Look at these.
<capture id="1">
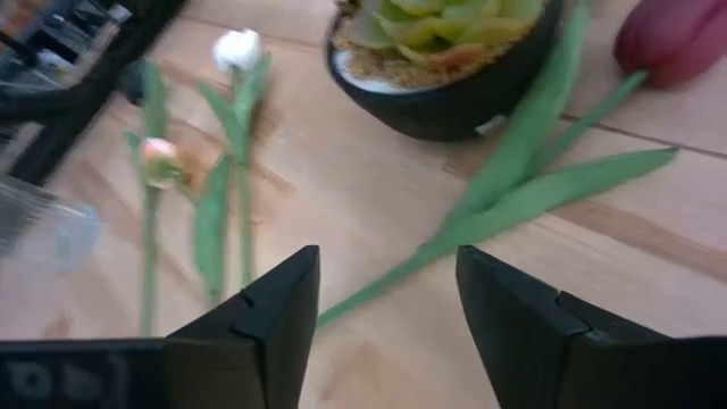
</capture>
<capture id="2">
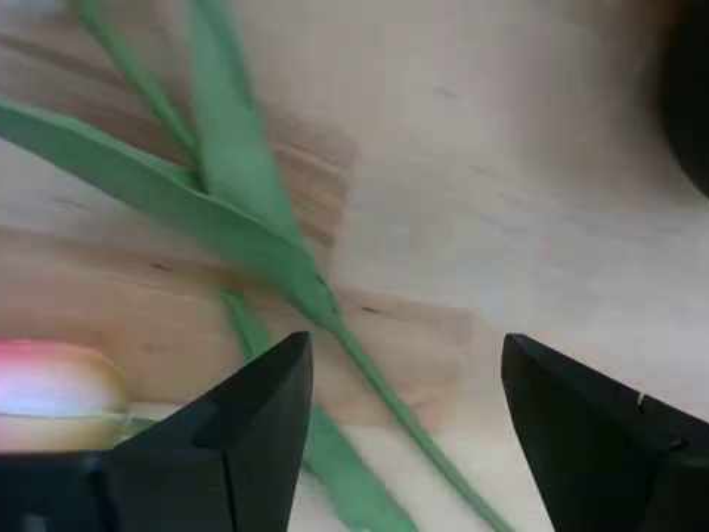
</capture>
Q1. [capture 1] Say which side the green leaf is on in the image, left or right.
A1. Left

